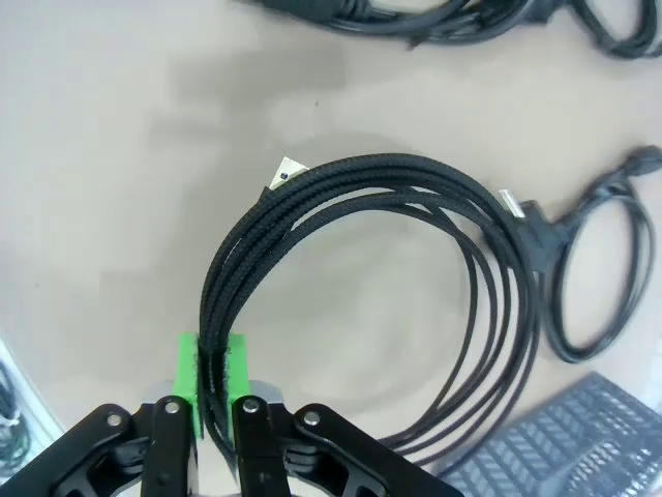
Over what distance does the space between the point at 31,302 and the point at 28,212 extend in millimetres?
53

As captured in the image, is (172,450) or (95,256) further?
(95,256)

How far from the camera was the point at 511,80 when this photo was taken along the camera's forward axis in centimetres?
17.9

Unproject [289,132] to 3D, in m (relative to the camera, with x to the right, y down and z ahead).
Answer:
(-0.020, -0.057, 0.167)

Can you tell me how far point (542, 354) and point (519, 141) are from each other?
0.564ft

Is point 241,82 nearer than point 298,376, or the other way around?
point 241,82

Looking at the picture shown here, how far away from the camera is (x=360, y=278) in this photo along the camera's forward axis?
0.660ft

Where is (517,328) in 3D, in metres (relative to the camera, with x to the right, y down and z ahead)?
(0.105, 0.041, 0.191)

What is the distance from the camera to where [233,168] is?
0.551 ft

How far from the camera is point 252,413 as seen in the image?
0.092 m

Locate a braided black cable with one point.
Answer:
(414,179)

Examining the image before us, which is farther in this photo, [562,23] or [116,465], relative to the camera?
[562,23]

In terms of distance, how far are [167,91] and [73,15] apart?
0.070m

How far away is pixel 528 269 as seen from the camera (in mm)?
168

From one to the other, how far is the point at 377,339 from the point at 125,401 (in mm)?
162

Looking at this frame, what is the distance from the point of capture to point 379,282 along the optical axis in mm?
204

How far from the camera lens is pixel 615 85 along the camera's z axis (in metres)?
0.193

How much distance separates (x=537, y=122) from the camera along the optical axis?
7.52 inches
